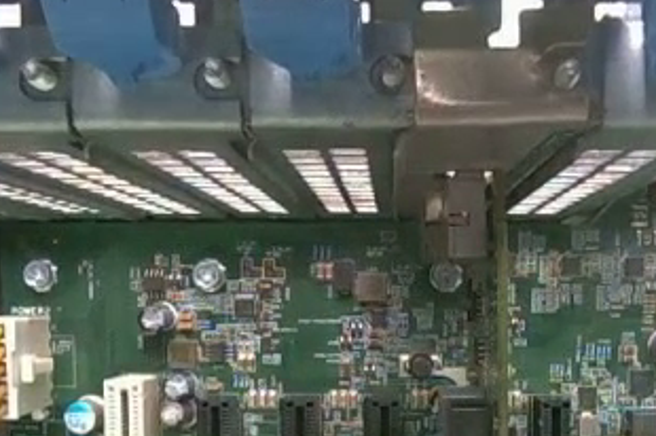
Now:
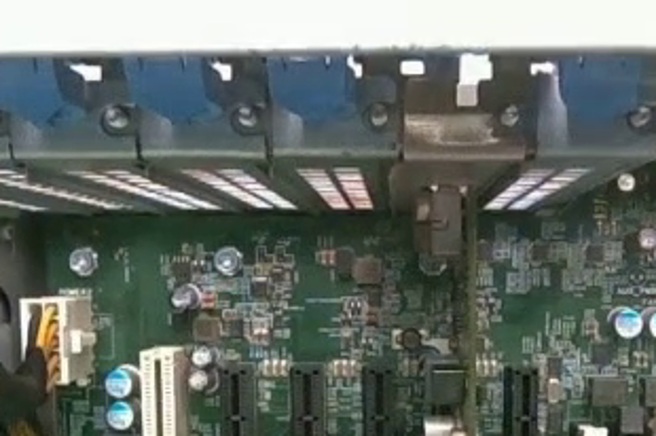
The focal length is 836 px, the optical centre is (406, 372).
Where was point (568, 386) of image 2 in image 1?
[603, 420]
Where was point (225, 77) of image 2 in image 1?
[186, 21]
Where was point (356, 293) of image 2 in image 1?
[357, 312]
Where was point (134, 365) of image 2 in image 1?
[98, 395]
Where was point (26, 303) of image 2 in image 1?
out of view
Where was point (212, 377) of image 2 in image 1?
[189, 410]
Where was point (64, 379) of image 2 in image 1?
[13, 413]
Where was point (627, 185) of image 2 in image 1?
out of view
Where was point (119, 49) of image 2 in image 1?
out of view
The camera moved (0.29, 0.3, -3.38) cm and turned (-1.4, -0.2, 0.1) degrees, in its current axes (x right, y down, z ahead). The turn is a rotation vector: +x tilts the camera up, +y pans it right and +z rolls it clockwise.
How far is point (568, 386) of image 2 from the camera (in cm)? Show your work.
In image 1: (603, 420)
Lens distortion: small
Without the rotation = (603, 420) rotated by (1.4, 0.2, -0.1) degrees = (606, 399)
Parallax in x = 606 - 568 = 38 px
Pixels from centre = 606 - 406 = 200 px
Depth = (focal length * move right - pixels from centre * move ahead) / parallax = (836 * 0.29 - 200 * (-3.38)) / 38 = (242.44 - (-676)) / 38 = 918.44 / 38 = 24.2 cm
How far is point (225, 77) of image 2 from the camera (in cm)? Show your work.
In image 1: (186, 21)
Lens distortion: small
Without the rotation = (186, 21) rotated by (1.4, 0.2, -0.1) degrees = (186, -3)
Parallax in y = -3 - 77 = -80 px
Pixels from centre = -3 - 372 = -375 px
Depth = (focal length * move down - pixels from centre * move ahead) / parallax = (836 * 0.3 - (-375) * (-3.38)) / (-80) = (250.8 - 1267.5) / (-80) = -1016.7 / (-80) = 12.7 cm
